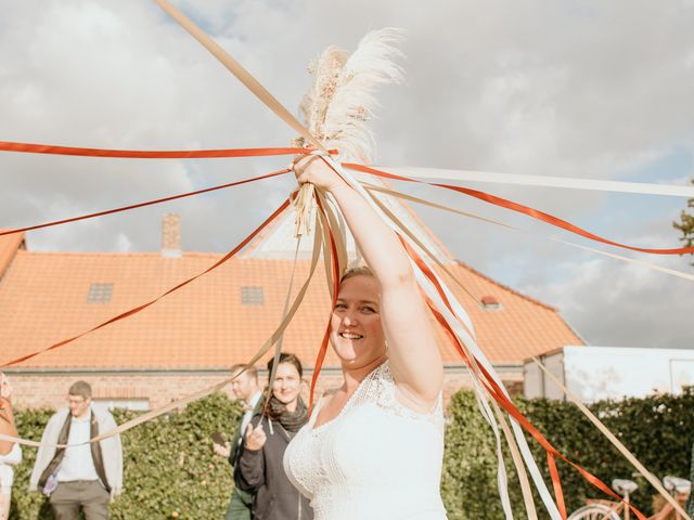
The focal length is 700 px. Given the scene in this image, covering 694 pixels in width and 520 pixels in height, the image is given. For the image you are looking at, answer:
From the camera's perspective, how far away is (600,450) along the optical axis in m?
9.43

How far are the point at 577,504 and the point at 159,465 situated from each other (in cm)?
572

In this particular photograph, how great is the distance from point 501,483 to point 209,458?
813cm

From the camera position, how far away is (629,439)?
9227 millimetres

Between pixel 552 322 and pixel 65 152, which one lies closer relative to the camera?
pixel 65 152

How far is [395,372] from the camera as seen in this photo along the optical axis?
2164 mm

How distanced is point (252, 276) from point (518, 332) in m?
8.33

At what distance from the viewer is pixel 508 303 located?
2280 cm

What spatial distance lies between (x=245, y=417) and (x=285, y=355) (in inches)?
43.0

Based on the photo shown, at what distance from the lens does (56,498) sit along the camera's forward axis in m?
6.52

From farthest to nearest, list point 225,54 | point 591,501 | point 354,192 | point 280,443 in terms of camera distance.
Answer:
1. point 591,501
2. point 280,443
3. point 354,192
4. point 225,54

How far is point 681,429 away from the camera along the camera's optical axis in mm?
8938

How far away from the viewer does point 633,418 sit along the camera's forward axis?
9328mm

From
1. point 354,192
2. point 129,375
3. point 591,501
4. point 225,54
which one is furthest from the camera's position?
point 129,375

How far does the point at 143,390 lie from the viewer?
17.6m

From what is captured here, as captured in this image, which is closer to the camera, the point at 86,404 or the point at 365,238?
the point at 365,238

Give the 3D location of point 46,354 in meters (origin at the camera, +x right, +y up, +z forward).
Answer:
(-7.63, -2.41, 17.84)

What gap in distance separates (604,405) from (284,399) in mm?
6394

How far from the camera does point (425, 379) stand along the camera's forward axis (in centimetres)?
211

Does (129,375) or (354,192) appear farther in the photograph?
(129,375)

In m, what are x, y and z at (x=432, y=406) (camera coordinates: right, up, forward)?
(0.27, -0.46, 2.21)

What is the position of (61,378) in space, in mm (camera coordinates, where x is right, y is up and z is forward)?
(-7003, -2910, 17250)

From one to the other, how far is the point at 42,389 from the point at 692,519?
16.4m
